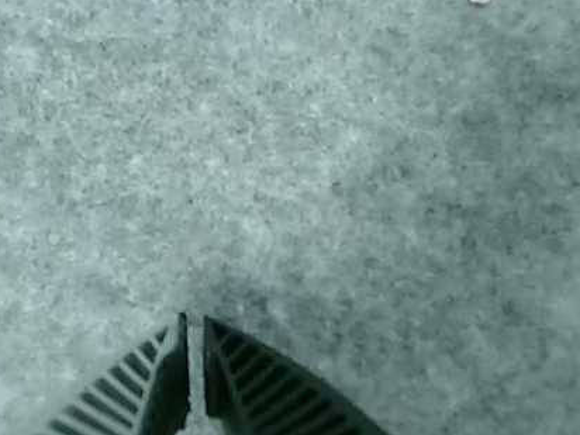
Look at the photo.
The spot at 301,234 and the spot at 102,100: distance in centimeters? Round it. Use a full sentence.

The spot at 301,234 and the spot at 102,100 are 5 centimetres apart.

Depth reading at the spot at 462,172 in centimeters? Round it. Use a full sentence.

From where the picture was taken, the spot at 462,172 is about 14 centimetres away.

I need to know if the spot at 458,197 is closer than 7 centimetres to the camera. Return a boolean.

False

what is distance between the spot at 158,27 and the spot at 458,197
Give it in centimeters. Round it. Use a full sentence.

A string stretched from the spot at 158,27 to the spot at 458,197 would measure 8 centimetres.

Estimate the distance from the camera to the spot at 227,125. Give it in centimeters. Round it. Use a full sentence.

The range from the camera to the spot at 227,125 is 14 centimetres.

